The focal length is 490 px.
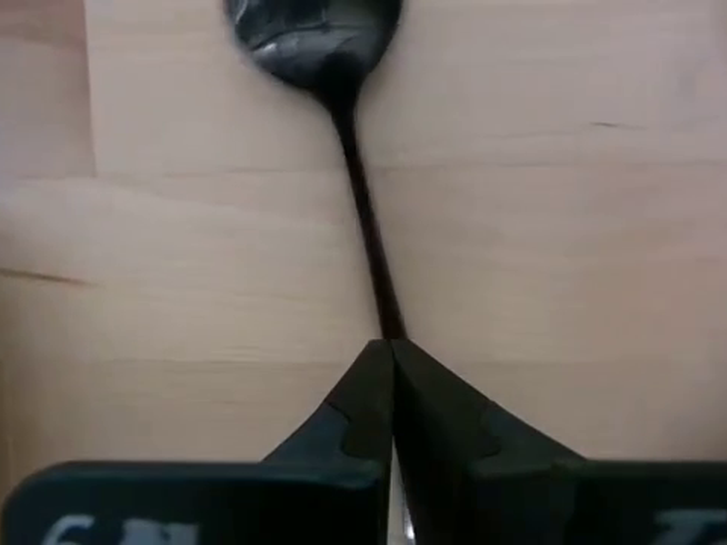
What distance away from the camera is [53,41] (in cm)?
11.6

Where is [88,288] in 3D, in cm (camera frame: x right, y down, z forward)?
(-7.3, 0.4, 12.6)

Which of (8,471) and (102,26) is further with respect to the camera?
(8,471)

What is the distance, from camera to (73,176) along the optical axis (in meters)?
0.121

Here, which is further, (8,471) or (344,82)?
(8,471)

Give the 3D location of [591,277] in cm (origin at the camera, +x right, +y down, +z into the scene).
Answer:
(5.5, 0.1, 12.2)

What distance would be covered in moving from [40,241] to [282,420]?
80 mm

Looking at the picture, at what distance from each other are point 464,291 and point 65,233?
10.4cm

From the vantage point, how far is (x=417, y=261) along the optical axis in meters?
0.123

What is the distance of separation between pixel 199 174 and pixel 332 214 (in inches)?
1.36

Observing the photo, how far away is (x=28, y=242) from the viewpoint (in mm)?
124

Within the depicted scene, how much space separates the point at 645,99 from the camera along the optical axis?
0.115m

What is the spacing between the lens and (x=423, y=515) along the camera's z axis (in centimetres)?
7.6

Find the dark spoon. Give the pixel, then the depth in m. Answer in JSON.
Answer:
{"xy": [332, 91], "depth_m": 0.115}

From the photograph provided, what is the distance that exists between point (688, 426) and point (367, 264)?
0.303 feet

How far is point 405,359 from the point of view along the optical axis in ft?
0.305

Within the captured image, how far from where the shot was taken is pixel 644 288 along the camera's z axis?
0.123 m
